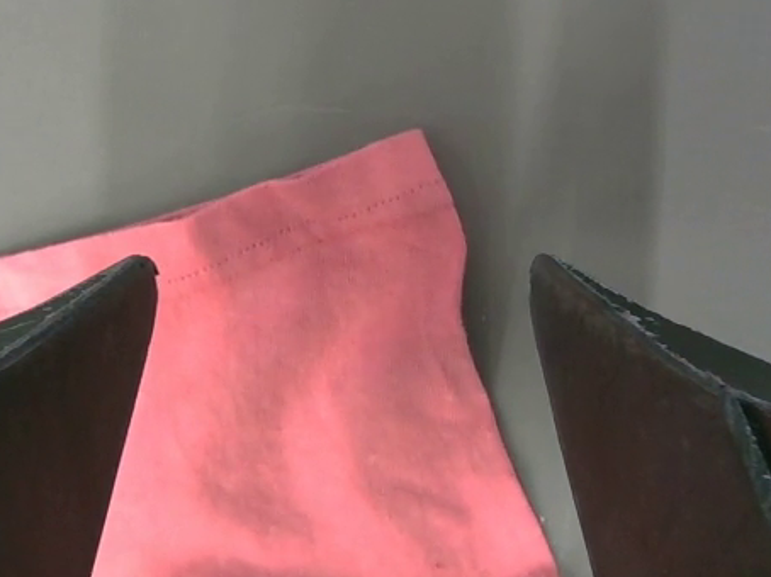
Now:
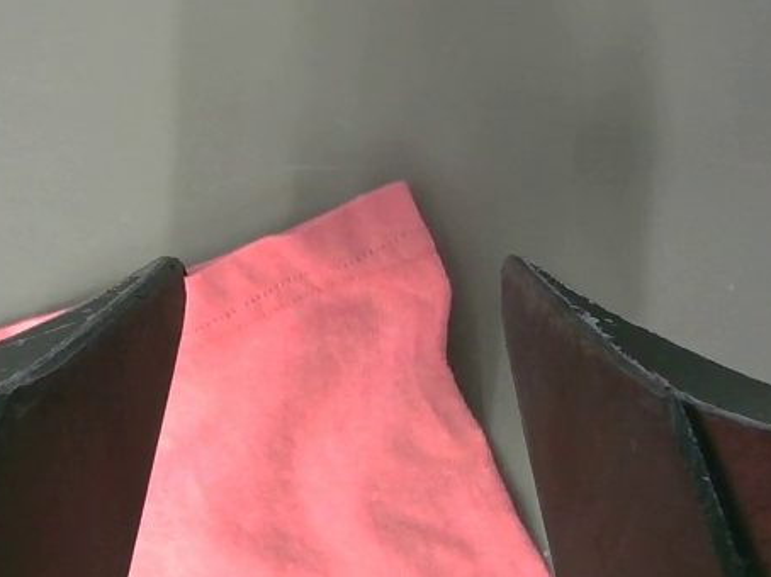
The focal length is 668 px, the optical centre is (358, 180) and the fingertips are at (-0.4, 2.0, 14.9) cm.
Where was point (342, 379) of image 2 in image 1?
[340, 335]
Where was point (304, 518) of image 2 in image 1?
[291, 480]
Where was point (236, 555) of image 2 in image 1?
[215, 517]
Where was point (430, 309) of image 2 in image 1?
[444, 266]
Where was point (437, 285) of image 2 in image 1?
[452, 241]
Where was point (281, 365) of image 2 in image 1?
[274, 319]
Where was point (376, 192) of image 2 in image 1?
[390, 139]
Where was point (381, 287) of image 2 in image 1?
[389, 240]
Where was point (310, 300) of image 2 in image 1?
[309, 250]
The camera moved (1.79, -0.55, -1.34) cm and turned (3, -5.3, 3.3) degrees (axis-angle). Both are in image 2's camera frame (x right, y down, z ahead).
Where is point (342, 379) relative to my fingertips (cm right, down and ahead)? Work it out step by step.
In image 1: (340, 335)
Lens distortion: small
Corrected for the turn = (340, 335) rotated by (-3, 5.3, -3.3) degrees = (412, 372)
Disparity in x = 412 - 342 = 70 px
Pixels from centre = 412 - 358 = 54 px
Depth = (focal length × move right - pixels from centre × move ahead) / disparity = (668 × 1.79 - 54 × (-1.34)) / 70 = (1195.72 - (-72.36)) / 70 = 1268.08 / 70 = 18.1 cm
Right of the camera = (x - centre x) × depth / focal length = (342 - 358) × 18.1 / 668 = -0.4 cm
Down from the camera = (y - centre y) × depth / focal length = (379 - 180) × 18.1 / 668 = 5.4 cm
From the fingertips = (right, down, depth) - fingertips = (-0.4, 5.4, 18.1) - (-0.4, 2.0, 14.9) = (0.0, 3.4, 3.2) cm
If I closed now, would that point be between the fingertips? no
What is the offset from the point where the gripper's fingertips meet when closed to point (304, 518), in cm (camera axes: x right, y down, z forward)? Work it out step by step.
In image 1: (291, 480)
Lens distortion: small
Corrected for the turn = (291, 480) rotated by (-3, 5.3, -3.3) degrees = (371, 523)
Disparity in x = 371 - 304 = 67 px
Pixels from centre = 371 - 358 = 13 px
Depth = (focal length × move right - pixels from centre × move ahead) / disparity = (668 × 1.79 - 13 × (-1.34)) / 67 = (1195.72 - (-17.42)) / 67 = 1213.14 / 67 = 18.1 cm
Right of the camera = (x - centre x) × depth / focal length = (304 - 358) × 18.1 / 668 = -1.5 cm
Down from the camera = (y - centre y) × depth / focal length = (518 - 180) × 18.1 / 668 = 9.2 cm
From the fingertips = (right, down, depth) - fingertips = (-1.5, 9.2, 18.1) - (-0.4, 2.0, 14.9) = (-1.1, 7.2, 3.2) cm
If I closed now, would that point be between the fingertips? no
